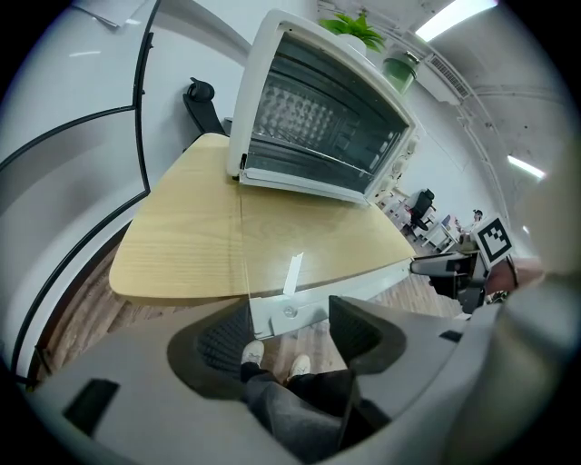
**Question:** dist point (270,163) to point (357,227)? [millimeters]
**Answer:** ~219 mm.

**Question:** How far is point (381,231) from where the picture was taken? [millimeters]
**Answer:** ~313 mm.

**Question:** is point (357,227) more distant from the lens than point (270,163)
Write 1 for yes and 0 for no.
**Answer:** 1

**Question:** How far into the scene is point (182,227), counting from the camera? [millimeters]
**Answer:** ~142 mm.

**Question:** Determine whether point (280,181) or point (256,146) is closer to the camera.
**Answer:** Point (256,146).

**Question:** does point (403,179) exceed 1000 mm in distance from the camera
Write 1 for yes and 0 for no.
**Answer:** 1

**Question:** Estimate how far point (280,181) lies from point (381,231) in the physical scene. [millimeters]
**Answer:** ~281 mm.

